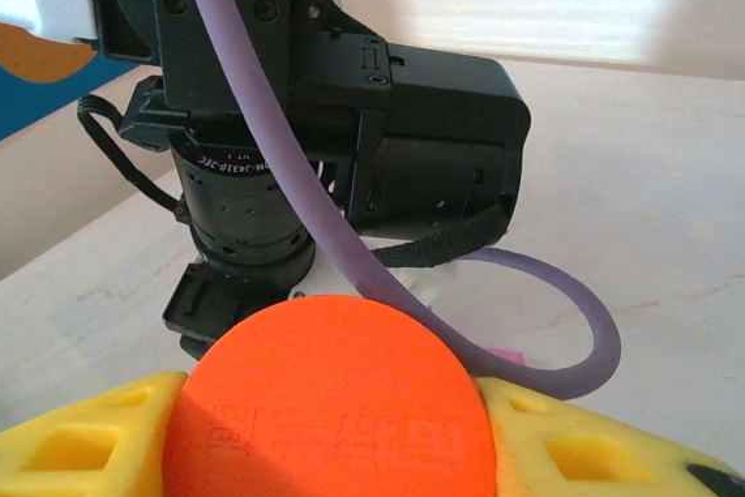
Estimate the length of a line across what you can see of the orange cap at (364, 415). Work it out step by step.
Actual size ~ 4.6 cm
Opposite edges: (172, 415), (486, 415)
Apparent size = 486 - 172 = 314 px
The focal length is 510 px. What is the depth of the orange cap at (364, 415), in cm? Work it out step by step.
Distance = focal length * actual size / apparent size = 510 * 4.6 / 314 = 7.5 cm
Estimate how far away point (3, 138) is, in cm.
64.8
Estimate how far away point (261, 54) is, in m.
0.15
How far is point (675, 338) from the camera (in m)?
0.31
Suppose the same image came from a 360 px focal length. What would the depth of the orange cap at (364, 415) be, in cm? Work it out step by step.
Distance = focal length * actual size / apparent size = 360 * 4.6 / 314 = 5.3 cm
